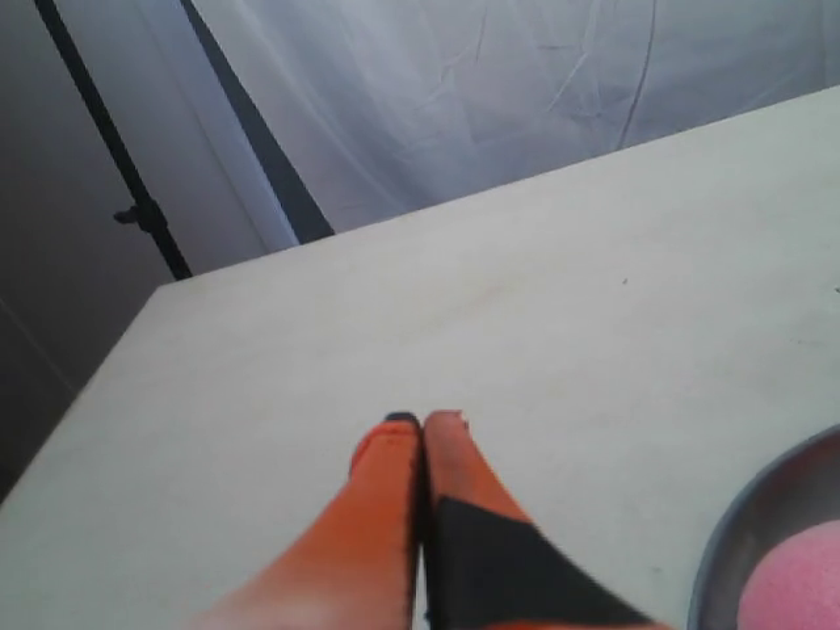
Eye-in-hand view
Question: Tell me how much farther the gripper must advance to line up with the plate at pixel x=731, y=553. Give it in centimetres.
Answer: Looks like 10.6 cm.

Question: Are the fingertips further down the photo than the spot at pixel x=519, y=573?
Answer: Nope.

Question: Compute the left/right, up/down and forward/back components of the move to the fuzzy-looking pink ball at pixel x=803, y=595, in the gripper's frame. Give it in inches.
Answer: You'd move 5.0 in to the right, 3.9 in down and 2.6 in forward.

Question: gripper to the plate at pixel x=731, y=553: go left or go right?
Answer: Pretty sure it's right.

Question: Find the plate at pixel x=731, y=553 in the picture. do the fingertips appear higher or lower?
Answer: In the picture, the fingertips appear higher than the plate at pixel x=731, y=553.

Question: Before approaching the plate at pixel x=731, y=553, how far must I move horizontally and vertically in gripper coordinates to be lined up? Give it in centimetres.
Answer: Aligning the claw with the plate at pixel x=731, y=553 in the gripper's own frame takes 12.4 cm to the right and 12.0 cm down.

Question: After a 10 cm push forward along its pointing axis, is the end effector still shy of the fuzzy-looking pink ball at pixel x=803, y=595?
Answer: Nope.

